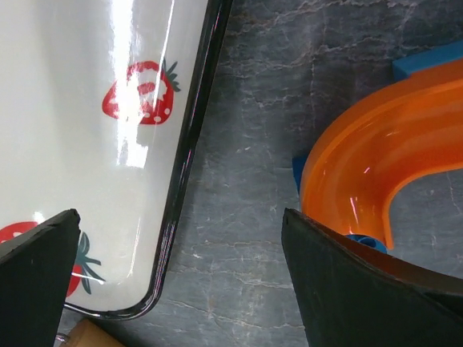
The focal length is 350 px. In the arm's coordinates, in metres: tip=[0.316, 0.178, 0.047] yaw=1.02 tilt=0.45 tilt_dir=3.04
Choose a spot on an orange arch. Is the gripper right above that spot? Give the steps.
Orange arch: pixel (405, 143)
Going straight down, the gripper lands at: (196, 174)
Gap right in the picture ≈ 0.081 m
Gap up in the picture ≈ 0.038 m
Picture right, in the arm's axes = (cos(yaw), sin(yaw)) = (cos(1.02), sin(1.02)) = (0.523, 0.852)
Picture up, in the arm's axes = (-sin(yaw), cos(yaw)) = (-0.852, 0.523)
Move = gap right * picture right + gap up * picture up = 0.081 * (0.523, 0.852) + 0.038 * (-0.852, 0.523) = (0.010, 0.089) m
New position = tip + move = (0.316, 0.178) + (0.010, 0.089) = (0.326, 0.267) m
Distance to move = sqrt(0.010^2 + 0.089^2) = 0.090 m
Lined up (within 0.02 m)? 0.090 >= 0.02, so no
